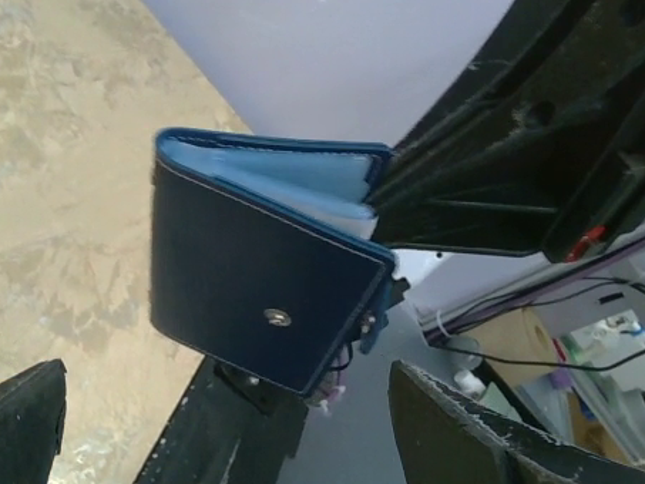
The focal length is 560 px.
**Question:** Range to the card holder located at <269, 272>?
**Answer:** 17.9 centimetres

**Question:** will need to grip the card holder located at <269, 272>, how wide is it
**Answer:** 7.7 centimetres

